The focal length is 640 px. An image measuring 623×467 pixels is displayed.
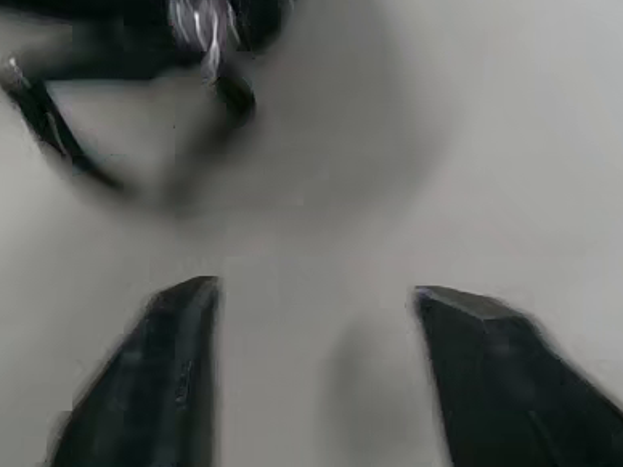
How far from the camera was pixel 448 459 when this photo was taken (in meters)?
0.09

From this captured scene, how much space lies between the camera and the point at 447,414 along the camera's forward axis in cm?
8.9

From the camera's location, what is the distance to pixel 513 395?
0.07 metres

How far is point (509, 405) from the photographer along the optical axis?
0.229 feet

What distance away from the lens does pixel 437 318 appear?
3.70 inches

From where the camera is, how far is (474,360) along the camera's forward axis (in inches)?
3.12

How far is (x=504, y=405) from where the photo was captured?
0.233 ft

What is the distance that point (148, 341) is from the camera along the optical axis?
73 millimetres
